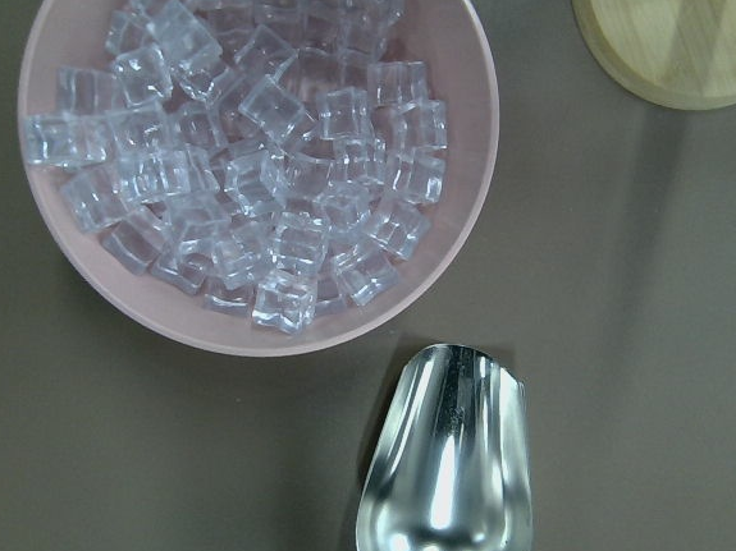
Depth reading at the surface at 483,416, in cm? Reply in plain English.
Around 33.9cm.
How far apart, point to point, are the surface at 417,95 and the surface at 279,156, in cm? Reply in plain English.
roughly 7.5cm
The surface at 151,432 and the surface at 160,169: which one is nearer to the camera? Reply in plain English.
The surface at 160,169, I think.
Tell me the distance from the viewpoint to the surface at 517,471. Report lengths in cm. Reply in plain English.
Approximately 33.6cm.
